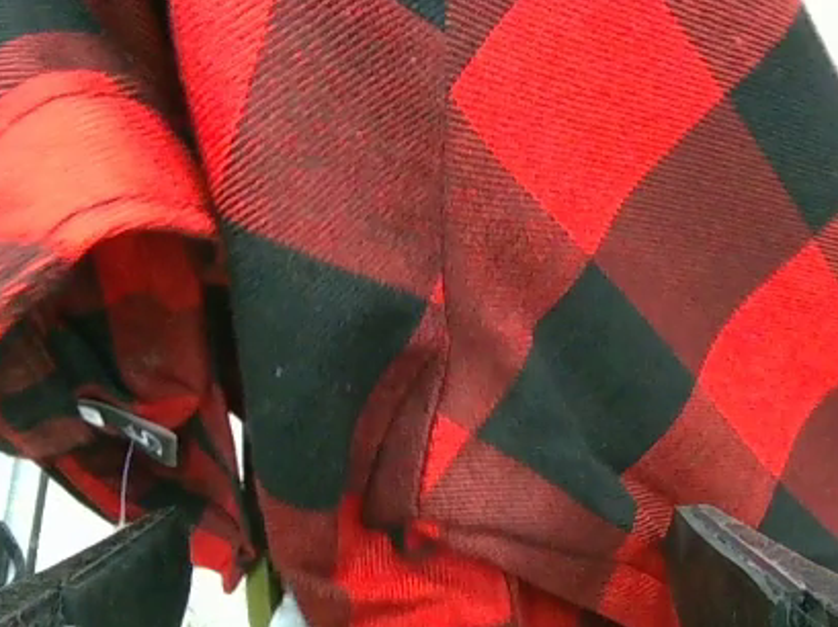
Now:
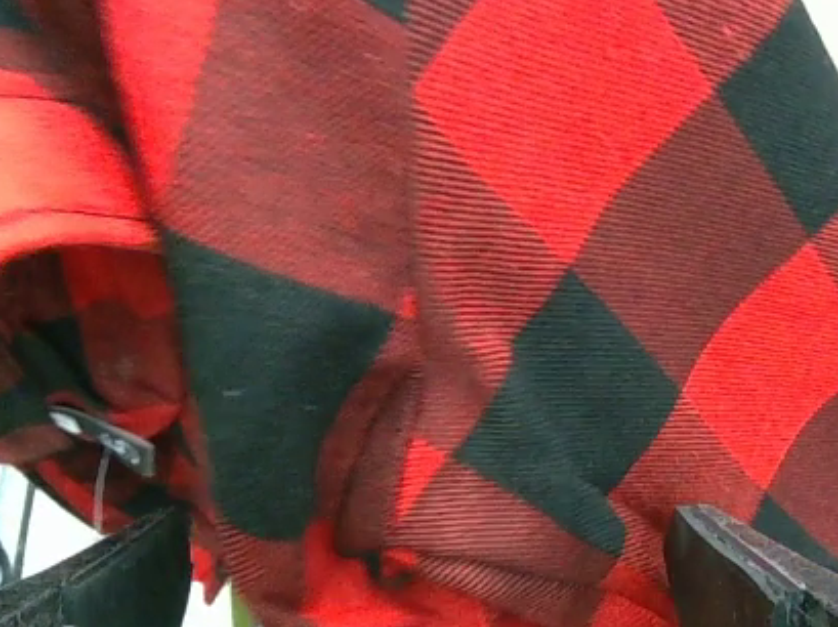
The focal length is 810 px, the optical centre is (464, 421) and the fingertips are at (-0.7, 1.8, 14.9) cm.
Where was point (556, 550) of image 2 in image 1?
[572, 524]
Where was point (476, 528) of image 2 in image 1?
[497, 502]
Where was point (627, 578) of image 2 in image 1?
[640, 551]
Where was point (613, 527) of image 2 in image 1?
[625, 503]
